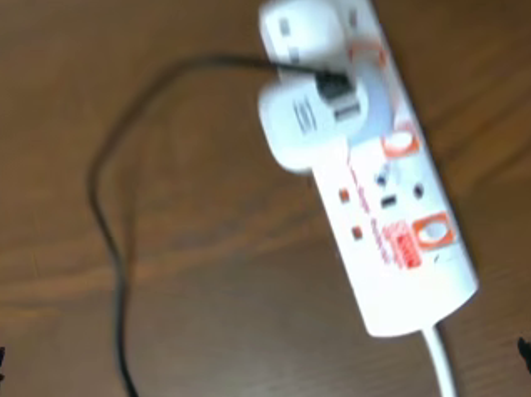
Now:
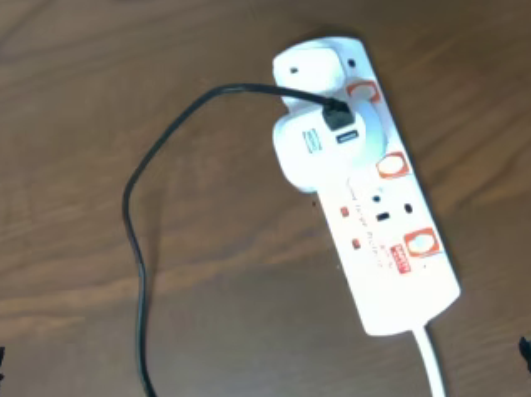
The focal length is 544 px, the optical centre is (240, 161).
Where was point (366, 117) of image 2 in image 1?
[369, 86]
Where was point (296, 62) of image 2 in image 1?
[287, 15]
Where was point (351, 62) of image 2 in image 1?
[352, 17]
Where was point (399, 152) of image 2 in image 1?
[408, 124]
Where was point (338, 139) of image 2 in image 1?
[335, 116]
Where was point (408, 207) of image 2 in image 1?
[418, 190]
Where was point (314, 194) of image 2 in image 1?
[309, 174]
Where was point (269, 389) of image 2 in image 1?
[261, 389]
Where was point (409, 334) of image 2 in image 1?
[419, 334]
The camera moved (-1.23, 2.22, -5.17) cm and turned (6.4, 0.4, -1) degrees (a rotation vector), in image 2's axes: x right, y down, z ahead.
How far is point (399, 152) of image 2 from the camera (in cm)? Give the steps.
In image 1: (408, 124)
Lens distortion: small
With the camera's turn undone = (408, 124) rotated by (-6.4, -0.4, 1) degrees = (404, 188)
Disparity in y = 188 - 152 = 36 px
Pixels from centre = 188 - 161 = 27 px
Depth = (focal length * move down - pixels from centre * move ahead) / disparity = (544 * 2.22 - 27 * (-5.17)) / 36 = (1207.68 - (-139.59)) / 36 = 1347.27 / 36 = 37.4 cm
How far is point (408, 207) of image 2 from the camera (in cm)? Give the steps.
In image 1: (418, 190)
Lens distortion: small
With the camera's turn undone = (418, 190) rotated by (-6.4, -0.4, 1) degrees = (415, 255)
Disparity in y = 255 - 207 = 48 px
Pixels from centre = 255 - 161 = 94 px
Depth = (focal length * move down - pixels from centre * move ahead) / disparity = (544 * 2.22 - 94 * (-5.17)) / 48 = (1207.68 - (-485.98)) / 48 = 1693.66 / 48 = 35.3 cm
